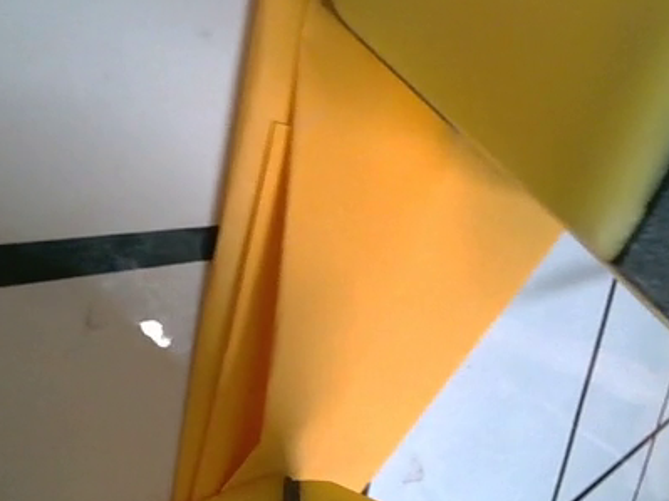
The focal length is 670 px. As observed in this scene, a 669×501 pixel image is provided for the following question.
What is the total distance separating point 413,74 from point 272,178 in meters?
0.02

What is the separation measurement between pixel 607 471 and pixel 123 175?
225 millimetres

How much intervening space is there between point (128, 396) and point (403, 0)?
50mm

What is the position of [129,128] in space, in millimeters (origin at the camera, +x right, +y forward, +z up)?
(-20, 62, 12)

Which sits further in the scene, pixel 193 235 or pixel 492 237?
pixel 492 237

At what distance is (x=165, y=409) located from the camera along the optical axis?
7.6cm

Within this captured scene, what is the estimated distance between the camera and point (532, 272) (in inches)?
5.59

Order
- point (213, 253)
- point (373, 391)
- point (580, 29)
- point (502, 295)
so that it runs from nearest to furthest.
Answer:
point (580, 29) → point (213, 253) → point (373, 391) → point (502, 295)

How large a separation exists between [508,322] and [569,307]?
3.1 centimetres

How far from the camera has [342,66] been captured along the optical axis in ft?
0.26

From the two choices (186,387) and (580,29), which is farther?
(186,387)

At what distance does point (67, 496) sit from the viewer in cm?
6.8

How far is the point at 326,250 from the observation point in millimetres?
87

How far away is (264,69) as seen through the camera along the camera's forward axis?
2.82 inches

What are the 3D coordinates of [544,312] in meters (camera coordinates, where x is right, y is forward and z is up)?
(0.047, 0.152, -0.014)

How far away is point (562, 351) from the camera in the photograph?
16.8 centimetres

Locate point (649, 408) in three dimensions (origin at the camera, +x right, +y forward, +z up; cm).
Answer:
(11.8, 25.5, -5.9)

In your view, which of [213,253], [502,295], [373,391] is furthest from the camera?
[502,295]

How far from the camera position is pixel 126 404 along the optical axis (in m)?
0.07

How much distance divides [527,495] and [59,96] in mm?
165

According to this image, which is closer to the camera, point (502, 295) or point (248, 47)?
point (248, 47)

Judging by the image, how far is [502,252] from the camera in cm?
12.4

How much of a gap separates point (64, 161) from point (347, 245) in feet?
0.14
